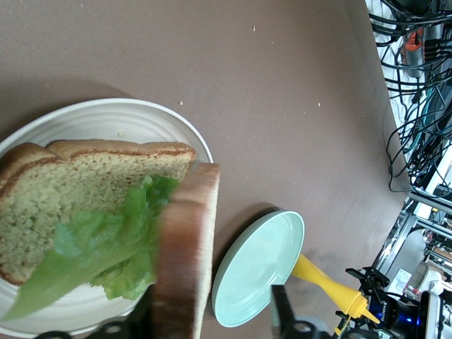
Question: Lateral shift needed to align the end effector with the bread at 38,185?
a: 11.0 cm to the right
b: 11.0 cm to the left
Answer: b

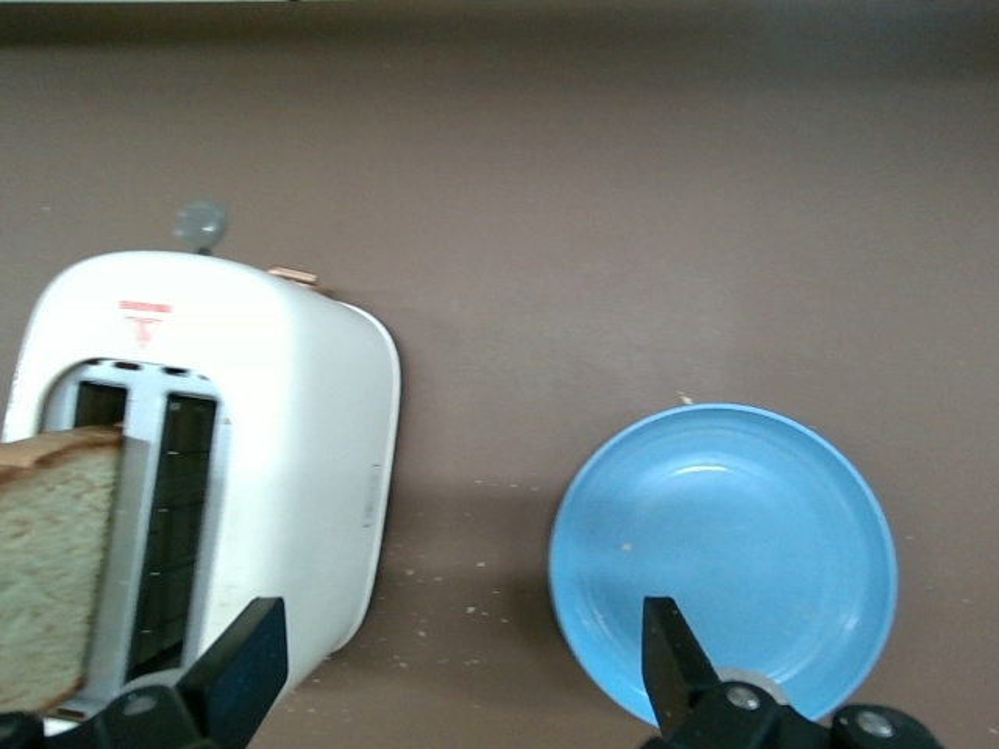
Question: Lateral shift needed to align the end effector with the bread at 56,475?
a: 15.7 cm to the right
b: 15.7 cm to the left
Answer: b

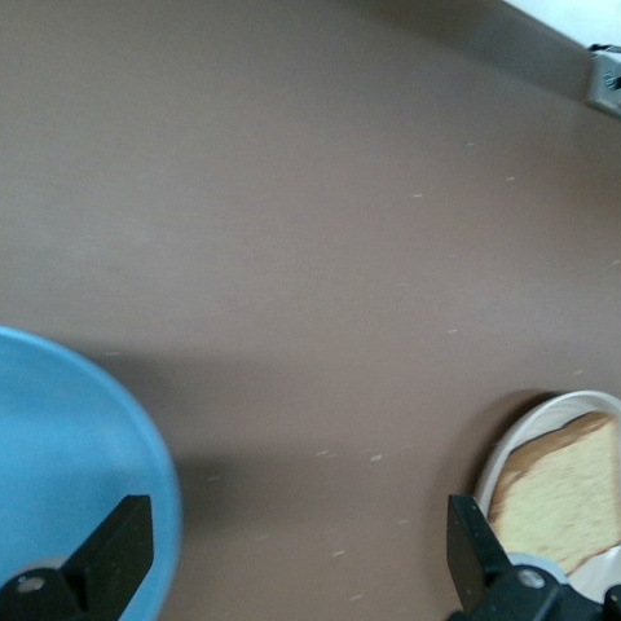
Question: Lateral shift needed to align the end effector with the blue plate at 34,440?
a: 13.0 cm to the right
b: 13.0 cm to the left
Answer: b

